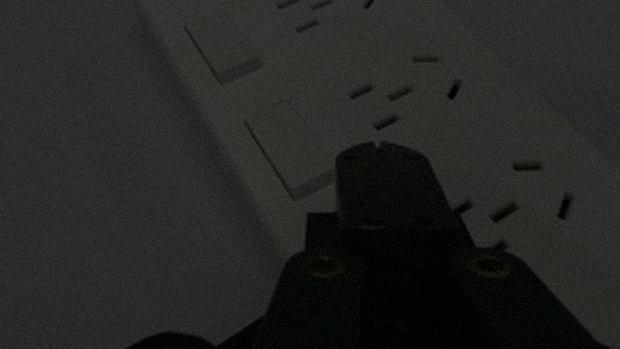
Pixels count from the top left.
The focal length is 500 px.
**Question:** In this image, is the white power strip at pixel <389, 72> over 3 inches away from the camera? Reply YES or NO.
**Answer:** YES.

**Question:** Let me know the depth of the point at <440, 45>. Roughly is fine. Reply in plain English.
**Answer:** Around 6 inches.

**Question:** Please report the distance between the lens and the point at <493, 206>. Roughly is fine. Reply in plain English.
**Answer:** 5 inches.

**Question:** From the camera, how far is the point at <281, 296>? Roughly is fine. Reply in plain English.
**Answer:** Estimated at 3 inches.

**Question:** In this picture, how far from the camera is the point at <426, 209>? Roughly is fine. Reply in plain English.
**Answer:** 3 inches, roughly.

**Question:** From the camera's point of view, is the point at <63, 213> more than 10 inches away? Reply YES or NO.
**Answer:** NO.

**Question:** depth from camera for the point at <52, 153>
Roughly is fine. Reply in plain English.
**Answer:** 7 inches from the camera.

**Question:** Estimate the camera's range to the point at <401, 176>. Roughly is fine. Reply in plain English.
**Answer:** It's 4 inches away.

